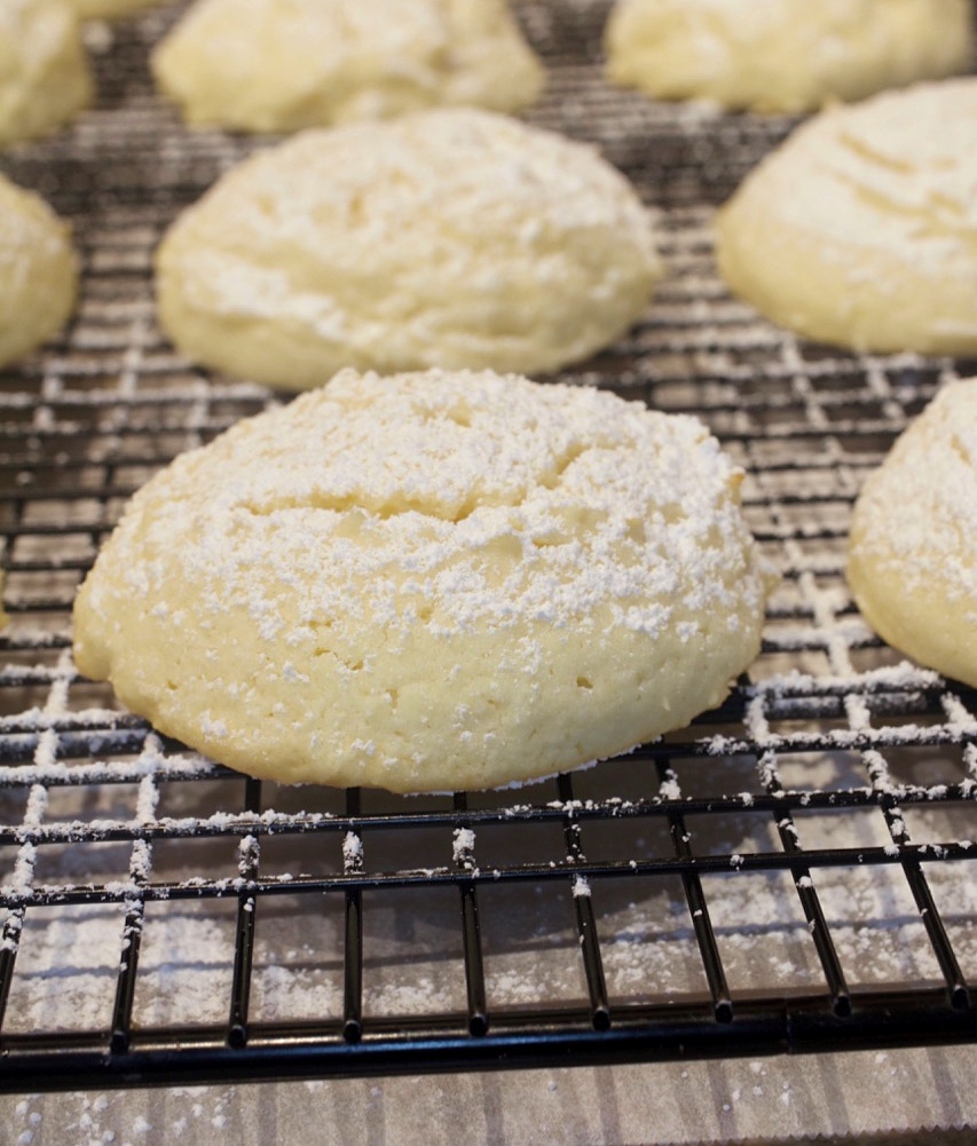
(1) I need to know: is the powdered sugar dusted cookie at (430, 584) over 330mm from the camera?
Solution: no
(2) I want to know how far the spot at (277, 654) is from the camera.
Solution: 163mm
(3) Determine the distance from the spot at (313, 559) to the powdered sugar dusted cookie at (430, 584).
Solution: 11mm
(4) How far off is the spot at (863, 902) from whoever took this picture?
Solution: 167mm
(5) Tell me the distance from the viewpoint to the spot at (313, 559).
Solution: 165mm
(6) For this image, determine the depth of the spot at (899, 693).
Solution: 176mm
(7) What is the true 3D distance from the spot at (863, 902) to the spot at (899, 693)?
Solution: 21mm
